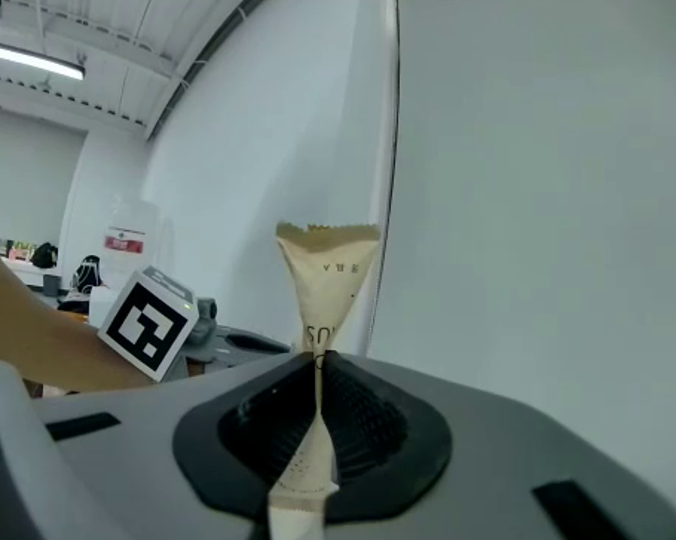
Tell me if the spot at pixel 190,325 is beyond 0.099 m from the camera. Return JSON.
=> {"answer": true}
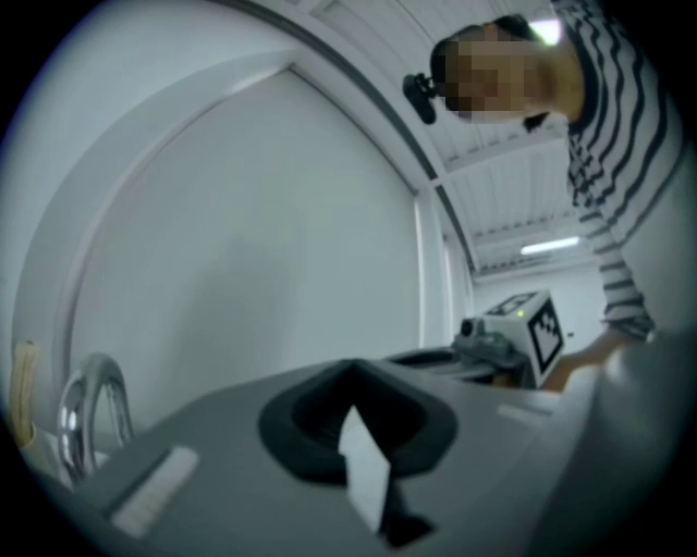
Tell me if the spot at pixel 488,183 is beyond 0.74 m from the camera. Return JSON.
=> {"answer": true}
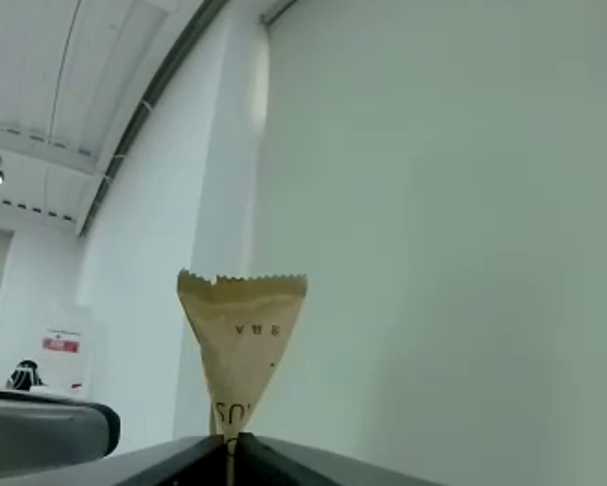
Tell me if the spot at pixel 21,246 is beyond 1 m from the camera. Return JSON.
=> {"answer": true}
